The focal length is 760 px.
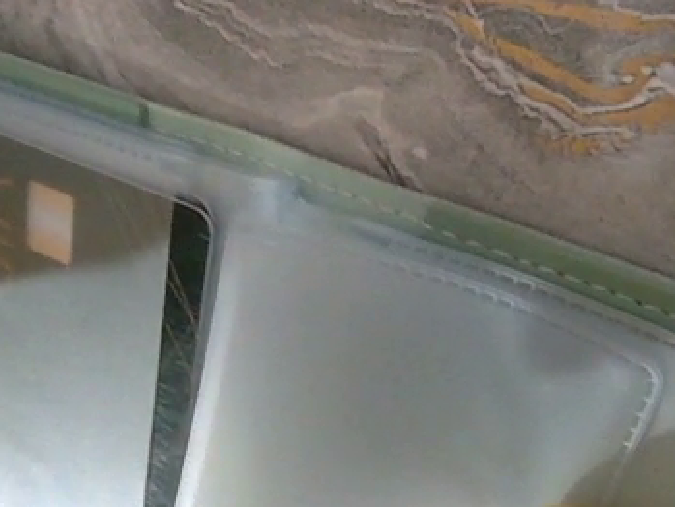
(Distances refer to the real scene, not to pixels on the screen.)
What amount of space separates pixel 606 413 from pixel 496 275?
2.1 centimetres

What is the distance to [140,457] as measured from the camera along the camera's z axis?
0.129 m

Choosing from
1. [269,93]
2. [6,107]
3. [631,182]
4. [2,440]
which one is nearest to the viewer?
[631,182]

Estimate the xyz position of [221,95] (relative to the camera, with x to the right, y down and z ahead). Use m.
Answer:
(-0.016, -0.022, 0.106)

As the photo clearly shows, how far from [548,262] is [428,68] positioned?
0.027m

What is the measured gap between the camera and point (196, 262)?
0.369ft

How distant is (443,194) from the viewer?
3.66 inches

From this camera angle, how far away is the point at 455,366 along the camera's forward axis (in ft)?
0.315

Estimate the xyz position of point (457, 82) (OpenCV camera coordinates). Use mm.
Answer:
(14, -20, 89)

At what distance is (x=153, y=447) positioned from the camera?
0.416ft

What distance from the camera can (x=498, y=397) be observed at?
9.4 cm

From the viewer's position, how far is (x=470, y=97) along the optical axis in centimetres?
8.8

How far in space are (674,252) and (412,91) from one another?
36 mm

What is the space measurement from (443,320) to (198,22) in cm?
5.3

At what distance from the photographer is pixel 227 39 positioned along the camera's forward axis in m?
0.104

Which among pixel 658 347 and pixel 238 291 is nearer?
pixel 658 347

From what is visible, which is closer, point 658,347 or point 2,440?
point 658,347

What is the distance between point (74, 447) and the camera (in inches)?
5.42

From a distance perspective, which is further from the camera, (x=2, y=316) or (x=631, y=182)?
(x=2, y=316)

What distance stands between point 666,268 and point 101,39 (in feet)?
0.281

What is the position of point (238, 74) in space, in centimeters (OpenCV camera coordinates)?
(-1.3, -2.4, 10.4)

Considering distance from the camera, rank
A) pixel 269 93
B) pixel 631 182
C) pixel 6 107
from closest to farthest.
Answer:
1. pixel 631 182
2. pixel 269 93
3. pixel 6 107

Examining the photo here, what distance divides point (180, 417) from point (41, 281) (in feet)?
0.112
